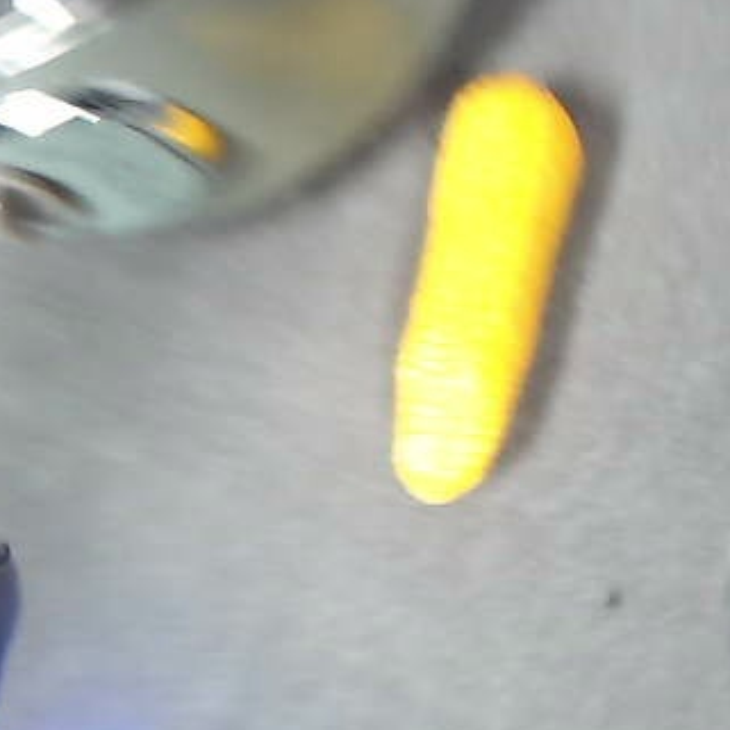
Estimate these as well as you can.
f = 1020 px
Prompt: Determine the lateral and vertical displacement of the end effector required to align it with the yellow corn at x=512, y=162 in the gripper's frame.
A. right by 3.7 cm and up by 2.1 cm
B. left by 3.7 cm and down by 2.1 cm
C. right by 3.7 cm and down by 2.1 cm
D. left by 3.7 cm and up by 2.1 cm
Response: A. right by 3.7 cm and up by 2.1 cm

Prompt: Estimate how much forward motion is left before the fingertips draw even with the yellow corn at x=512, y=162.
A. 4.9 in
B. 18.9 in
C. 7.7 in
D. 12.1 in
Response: C. 7.7 in

